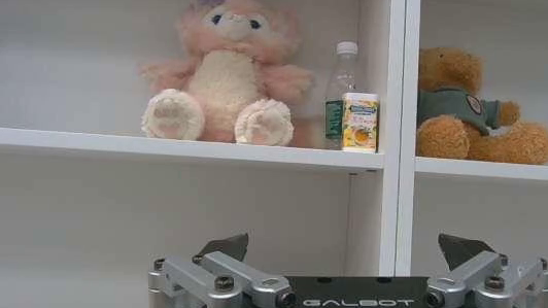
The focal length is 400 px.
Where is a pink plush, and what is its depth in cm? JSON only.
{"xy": [232, 92], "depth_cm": 55.9}
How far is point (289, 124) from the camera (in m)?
0.504
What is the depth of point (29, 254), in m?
0.643
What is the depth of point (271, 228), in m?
0.692
